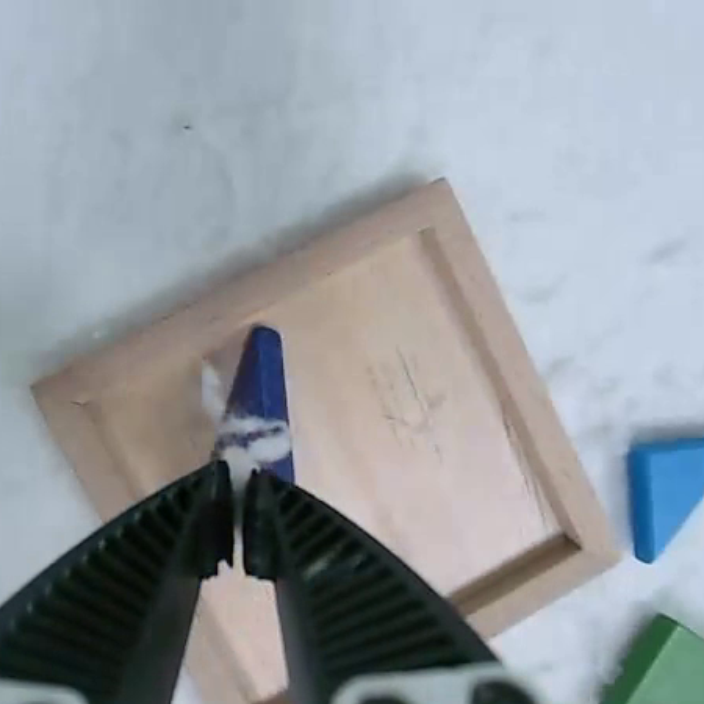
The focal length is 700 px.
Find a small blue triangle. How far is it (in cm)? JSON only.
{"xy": [678, 488], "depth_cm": 20.4}
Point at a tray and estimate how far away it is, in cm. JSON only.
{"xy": [487, 359], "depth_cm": 19.7}
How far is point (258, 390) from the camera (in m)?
0.169
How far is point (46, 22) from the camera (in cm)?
17.1
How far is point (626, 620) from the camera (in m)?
0.214
